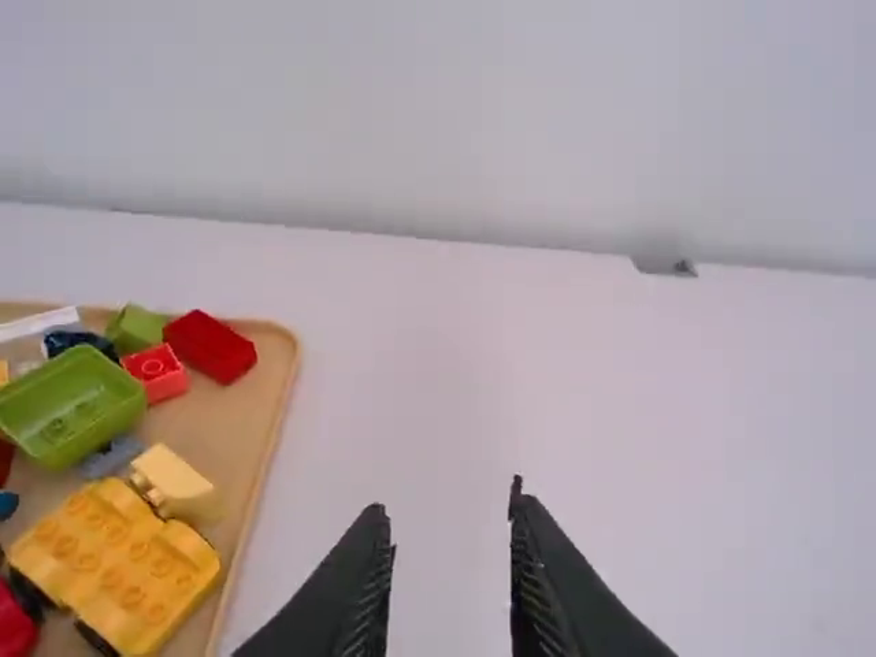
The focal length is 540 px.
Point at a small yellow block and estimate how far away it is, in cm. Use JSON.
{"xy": [182, 487], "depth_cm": 28.8}
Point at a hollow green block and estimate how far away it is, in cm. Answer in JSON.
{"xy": [69, 412], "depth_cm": 30.7}
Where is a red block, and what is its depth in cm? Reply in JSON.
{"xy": [210, 346], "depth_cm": 38.1}
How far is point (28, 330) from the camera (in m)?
0.354
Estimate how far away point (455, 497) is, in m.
0.339
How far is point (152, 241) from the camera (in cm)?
51.2
